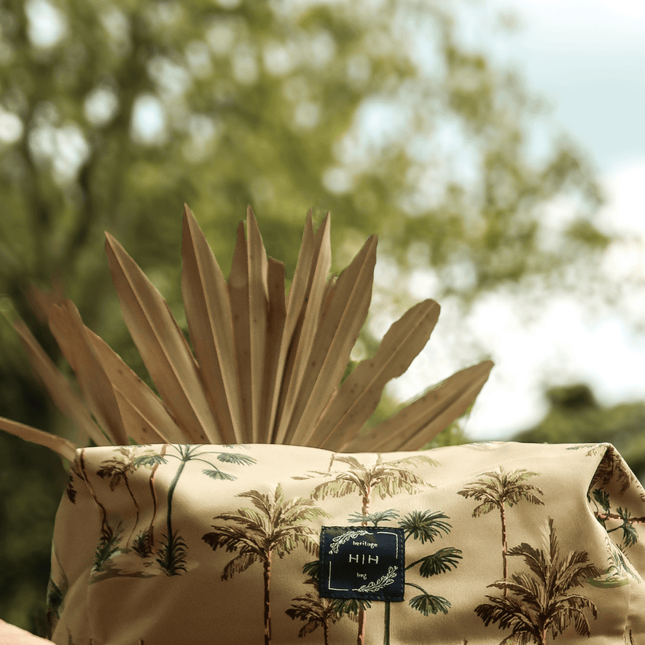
Q1. From the spot at (179, 530), how far is the embroidered logo tag @ (361, 563)? Reply in plain English.
A1. Taking depth into account, the spot at (179, 530) and the embroidered logo tag @ (361, 563) are 7 cm apart.

Q2. Depth reading at the spot at (174, 635)? Reply in plain English.
A2. Seen from the camera, the spot at (174, 635) lies at a depth of 44 cm.

Q3. Give the depth of the embroidered logo tag relative to the camera. Reply in plain English.
A3. From where the picture was taken, the embroidered logo tag is about 44 cm away.

Q4. please estimate depth for the spot at (95, 616)
Reply in plain English.
A4. The depth of the spot at (95, 616) is 45 cm.

